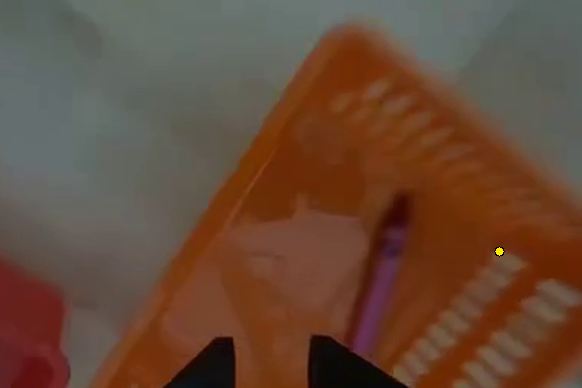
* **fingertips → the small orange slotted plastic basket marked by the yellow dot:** 12 centimeters.
